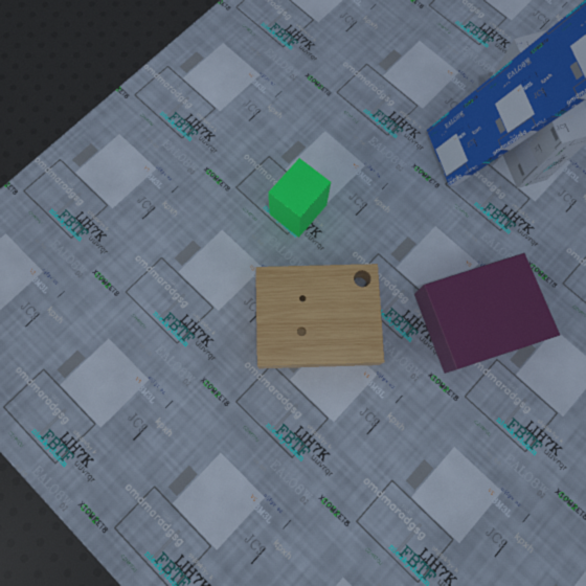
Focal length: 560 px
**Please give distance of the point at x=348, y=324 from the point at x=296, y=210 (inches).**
5 in.

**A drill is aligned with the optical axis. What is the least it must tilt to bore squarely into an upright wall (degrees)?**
77 degrees.

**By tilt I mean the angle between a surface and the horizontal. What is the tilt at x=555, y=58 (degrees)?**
58 degrees.

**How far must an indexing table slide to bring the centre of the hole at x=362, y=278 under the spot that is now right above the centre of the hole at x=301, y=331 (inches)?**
3 in.

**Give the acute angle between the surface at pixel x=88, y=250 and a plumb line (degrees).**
90 degrees.

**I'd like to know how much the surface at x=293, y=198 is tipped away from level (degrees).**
0 degrees.

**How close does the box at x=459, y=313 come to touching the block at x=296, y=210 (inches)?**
5 in.

